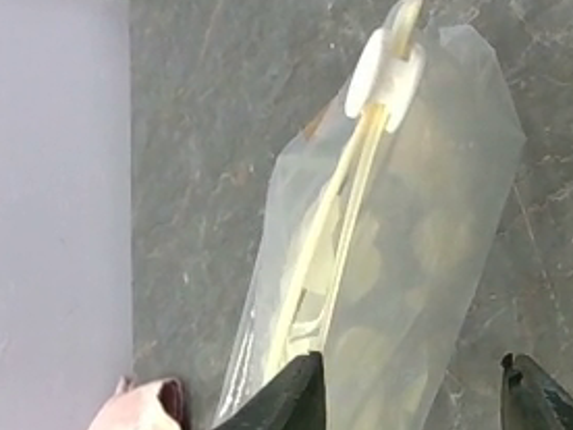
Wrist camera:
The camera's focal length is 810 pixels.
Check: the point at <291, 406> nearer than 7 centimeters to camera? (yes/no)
No
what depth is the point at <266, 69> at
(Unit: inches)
I'd estimate 21.9 inches.
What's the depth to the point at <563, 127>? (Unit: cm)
Roughly 30.8 centimeters from the viewpoint.
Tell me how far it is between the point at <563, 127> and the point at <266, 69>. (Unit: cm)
Looks like 28.2 centimeters.
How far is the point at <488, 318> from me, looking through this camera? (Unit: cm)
33.9 centimeters or so.
